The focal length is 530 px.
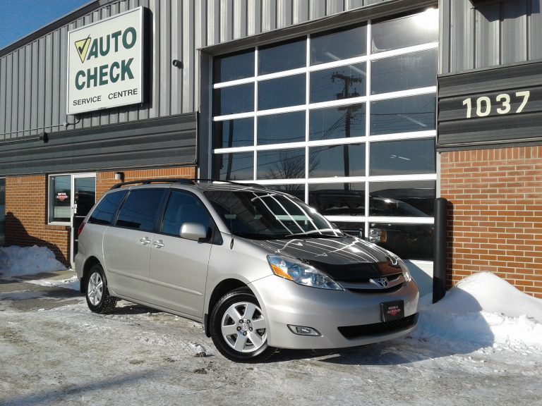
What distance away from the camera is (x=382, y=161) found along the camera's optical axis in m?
8.12

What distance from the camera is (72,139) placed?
41.0ft

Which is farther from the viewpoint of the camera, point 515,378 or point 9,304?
point 9,304

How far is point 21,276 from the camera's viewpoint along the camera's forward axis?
1096 centimetres

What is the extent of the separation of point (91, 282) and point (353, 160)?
171 inches

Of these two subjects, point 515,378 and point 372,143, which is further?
point 372,143

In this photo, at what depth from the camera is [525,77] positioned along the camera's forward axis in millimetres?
6617

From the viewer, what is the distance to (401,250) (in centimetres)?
786

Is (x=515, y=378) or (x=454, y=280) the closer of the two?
(x=515, y=378)

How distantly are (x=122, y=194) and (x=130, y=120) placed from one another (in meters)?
4.74

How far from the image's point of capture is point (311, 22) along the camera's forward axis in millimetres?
8703

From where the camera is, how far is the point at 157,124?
10.8m

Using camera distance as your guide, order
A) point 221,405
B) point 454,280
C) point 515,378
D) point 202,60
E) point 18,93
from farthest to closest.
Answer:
point 18,93
point 202,60
point 454,280
point 515,378
point 221,405

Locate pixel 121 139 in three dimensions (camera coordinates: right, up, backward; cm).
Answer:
(-326, 139, -1147)

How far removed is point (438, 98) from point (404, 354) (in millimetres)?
3702

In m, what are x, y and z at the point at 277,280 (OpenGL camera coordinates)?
(0.06, -0.69, -4.64)

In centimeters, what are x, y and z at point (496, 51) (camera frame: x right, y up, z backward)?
(294, 197, -688)

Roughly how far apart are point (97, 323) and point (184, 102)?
5261 mm

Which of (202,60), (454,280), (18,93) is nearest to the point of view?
(454,280)

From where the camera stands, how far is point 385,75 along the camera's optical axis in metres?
8.20

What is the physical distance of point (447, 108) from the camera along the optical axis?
7207 mm

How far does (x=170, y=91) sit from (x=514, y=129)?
261 inches

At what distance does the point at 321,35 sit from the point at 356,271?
18.0 feet
